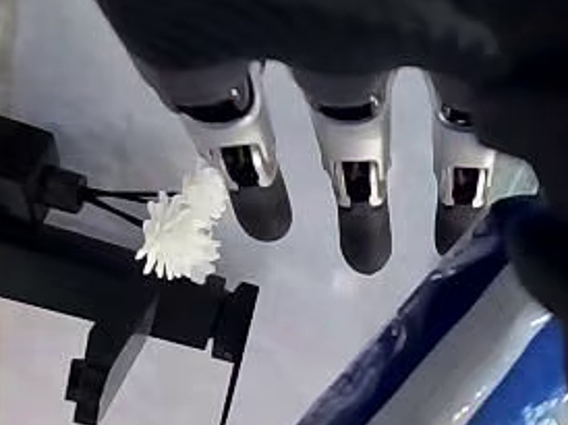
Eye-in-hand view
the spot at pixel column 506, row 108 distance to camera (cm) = 6.5
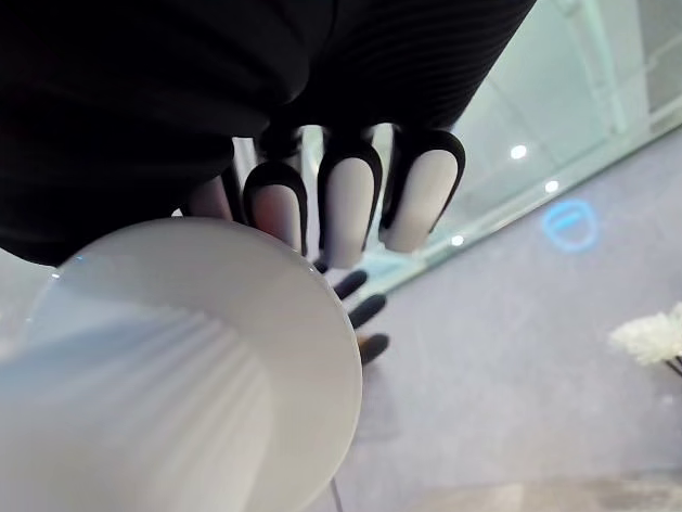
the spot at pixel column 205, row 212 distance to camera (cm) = 9.4
